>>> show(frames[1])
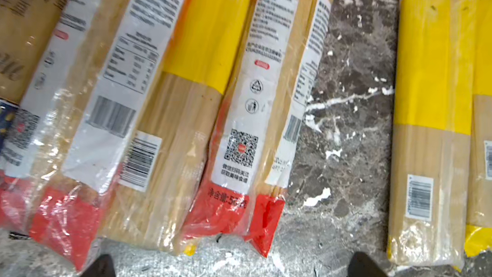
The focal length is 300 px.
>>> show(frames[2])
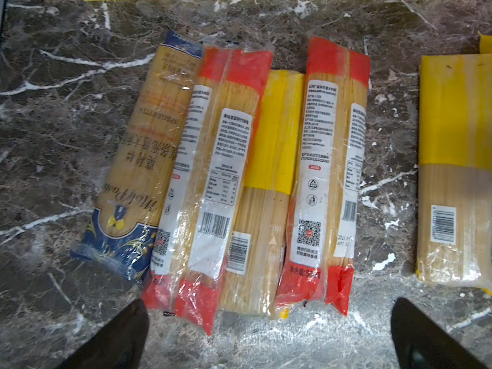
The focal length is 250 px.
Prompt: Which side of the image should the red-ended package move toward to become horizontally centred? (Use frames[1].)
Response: right

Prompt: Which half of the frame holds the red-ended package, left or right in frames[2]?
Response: right

